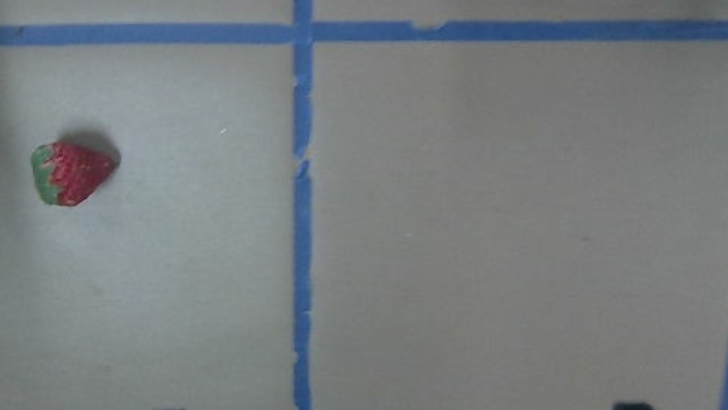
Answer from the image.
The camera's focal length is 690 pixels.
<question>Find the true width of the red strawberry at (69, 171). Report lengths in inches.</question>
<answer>1.4 in</answer>
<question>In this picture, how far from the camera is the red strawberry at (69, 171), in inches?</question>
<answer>13.6 in</answer>
